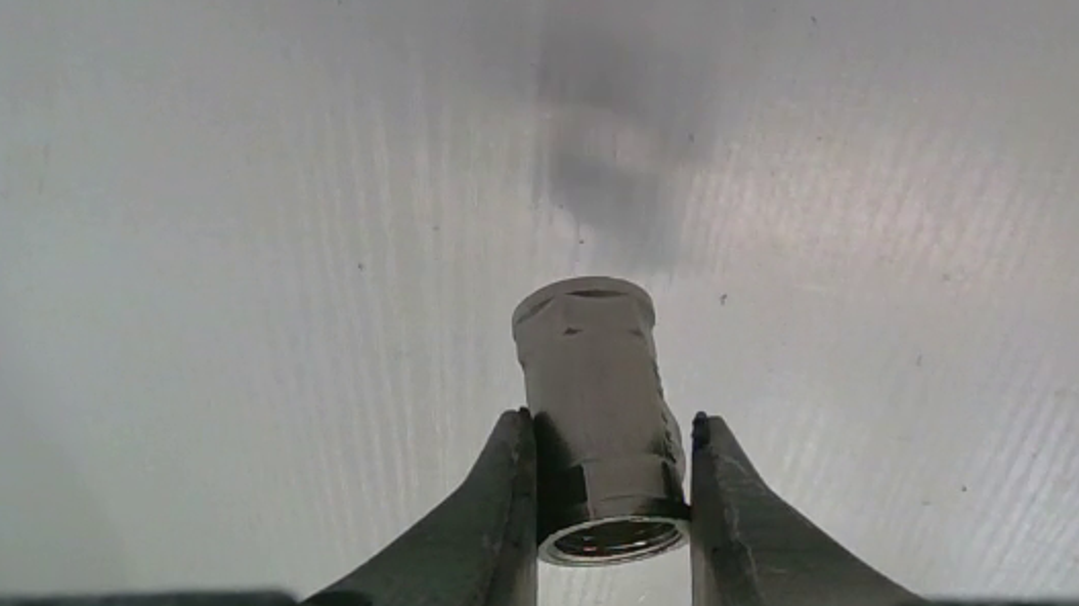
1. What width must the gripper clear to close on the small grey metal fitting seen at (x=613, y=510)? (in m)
Close to 0.022 meters.
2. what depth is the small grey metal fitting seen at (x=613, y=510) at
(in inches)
I'd estimate 5.0 inches.
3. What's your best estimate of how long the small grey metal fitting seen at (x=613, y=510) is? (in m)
0.047 meters, roughly.
